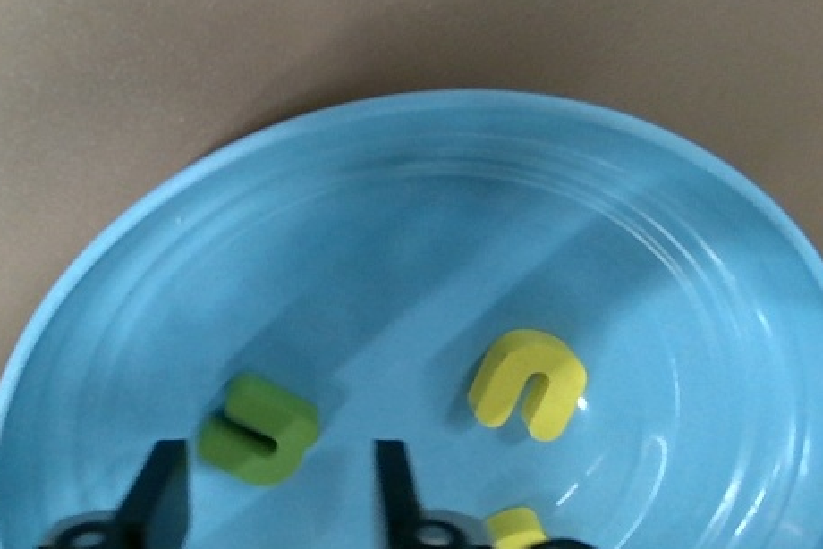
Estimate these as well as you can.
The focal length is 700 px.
Question: which direction should the robot hand go, and how much, to face the blue plate at <190, 224> straight on
Report lengths in cm. Positive means left and down.
Answer: (1.7, -6.2)

Question: What's the camera's distance to the blue plate at <190, 224>? Report lengths in cm.
Answer: 14.2

